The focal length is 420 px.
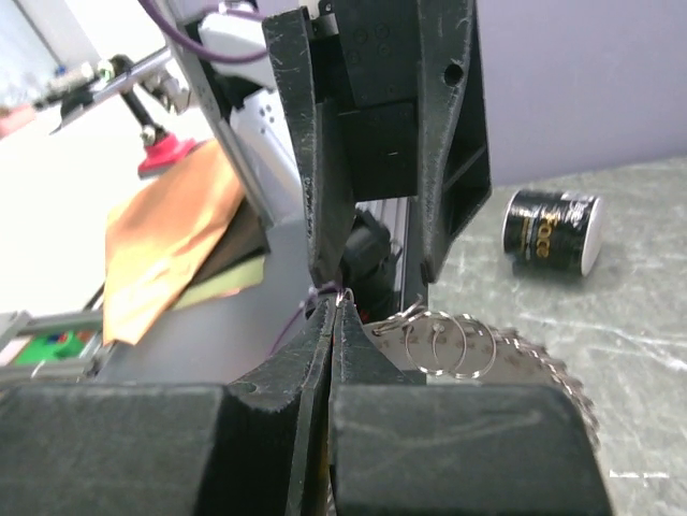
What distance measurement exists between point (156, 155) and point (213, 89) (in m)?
0.967

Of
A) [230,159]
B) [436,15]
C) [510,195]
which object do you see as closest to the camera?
[436,15]

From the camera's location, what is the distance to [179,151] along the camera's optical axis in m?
1.323

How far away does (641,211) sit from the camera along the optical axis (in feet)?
2.014

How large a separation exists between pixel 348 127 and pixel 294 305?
0.489m

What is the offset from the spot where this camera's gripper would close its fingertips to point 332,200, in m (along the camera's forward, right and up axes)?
(0.039, -0.003, 0.043)

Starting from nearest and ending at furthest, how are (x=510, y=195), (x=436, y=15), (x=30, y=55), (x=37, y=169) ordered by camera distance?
(x=436, y=15) < (x=510, y=195) < (x=37, y=169) < (x=30, y=55)

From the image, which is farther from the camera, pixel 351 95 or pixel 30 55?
pixel 30 55

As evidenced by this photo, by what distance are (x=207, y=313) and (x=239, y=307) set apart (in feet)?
0.203

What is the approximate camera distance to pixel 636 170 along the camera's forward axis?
2.252 ft

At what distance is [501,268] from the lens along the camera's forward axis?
0.610 metres

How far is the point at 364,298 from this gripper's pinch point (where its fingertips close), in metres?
0.443

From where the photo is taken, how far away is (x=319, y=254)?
17.0 centimetres

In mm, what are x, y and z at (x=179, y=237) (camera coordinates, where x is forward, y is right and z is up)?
(851, -347, 38)

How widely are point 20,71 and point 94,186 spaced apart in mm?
1681

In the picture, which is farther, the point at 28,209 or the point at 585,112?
the point at 28,209

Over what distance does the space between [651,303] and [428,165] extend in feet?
1.555

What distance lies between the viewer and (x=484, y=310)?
0.562 m

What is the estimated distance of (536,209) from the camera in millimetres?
538

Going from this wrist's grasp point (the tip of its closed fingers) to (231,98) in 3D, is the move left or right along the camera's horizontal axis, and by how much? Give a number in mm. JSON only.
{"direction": "left", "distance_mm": 139}

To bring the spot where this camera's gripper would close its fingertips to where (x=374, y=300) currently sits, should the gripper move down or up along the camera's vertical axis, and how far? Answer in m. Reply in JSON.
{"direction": "down", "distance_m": 0.044}

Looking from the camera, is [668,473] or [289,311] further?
[289,311]

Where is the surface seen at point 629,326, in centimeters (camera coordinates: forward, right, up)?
(48.1, 32.0, -8.1)

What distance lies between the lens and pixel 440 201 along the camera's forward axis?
0.537 feet

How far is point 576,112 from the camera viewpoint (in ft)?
2.277

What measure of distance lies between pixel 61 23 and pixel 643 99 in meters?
3.168

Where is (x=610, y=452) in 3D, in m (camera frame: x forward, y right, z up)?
(0.390, 0.242, -0.183)
